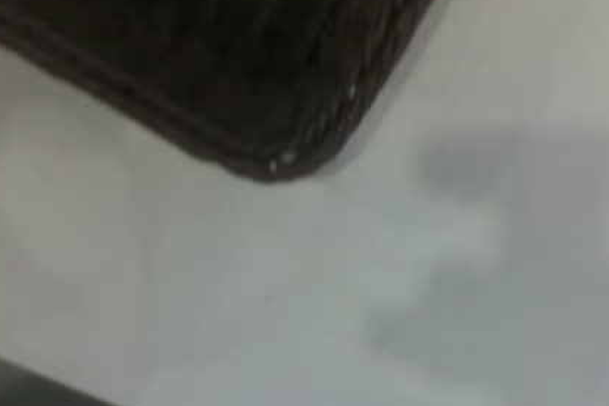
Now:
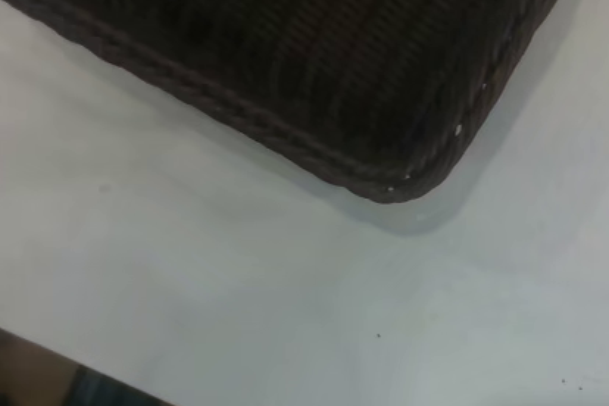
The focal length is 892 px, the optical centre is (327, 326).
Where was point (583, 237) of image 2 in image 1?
[501, 185]
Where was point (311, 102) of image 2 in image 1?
[178, 16]
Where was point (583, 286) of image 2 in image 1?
[498, 242]
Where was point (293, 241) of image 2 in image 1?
[166, 183]
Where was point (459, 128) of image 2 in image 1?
[353, 90]
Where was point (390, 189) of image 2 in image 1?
[272, 167]
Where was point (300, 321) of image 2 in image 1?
[179, 278]
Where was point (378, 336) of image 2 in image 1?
[269, 296]
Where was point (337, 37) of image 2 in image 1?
out of view
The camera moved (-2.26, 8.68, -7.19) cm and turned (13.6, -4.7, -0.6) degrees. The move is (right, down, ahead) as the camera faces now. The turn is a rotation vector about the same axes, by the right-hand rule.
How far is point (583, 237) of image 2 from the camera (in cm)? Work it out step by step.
Match in image 1: (501, 185)
Lens distortion: small
Without the rotation = (501, 185) rotated by (-13.6, 4.7, 0.6) degrees = (577, 400)
Disparity in y = 400 − 237 = 163 px
Pixels from centre = 400 − 326 = 74 px
Depth = (focal length × move down − pixels from centre × move ahead) ÷ disparity = (892 × 8.68 − 74 × (-7.19)) ÷ 163 = (7742.56 − (-532.06)) ÷ 163 = 8274.62 ÷ 163 = 50.8 cm
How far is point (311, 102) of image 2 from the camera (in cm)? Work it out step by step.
Match in image 1: (178, 16)
Lens distortion: small
Without the rotation = (178, 16) rotated by (-13.6, 4.7, 0.6) degrees = (260, 240)
Disparity in y = 240 − 102 = 138 px
Pixels from centre = 240 − 326 = -86 px
Depth = (focal length × move down − pixels from centre × move ahead) ÷ disparity = (892 × 8.68 − (-86) × (-7.19)) ÷ 138 = (7742.56 − 618.34) ÷ 138 = 7124.22 ÷ 138 = 51.6 cm
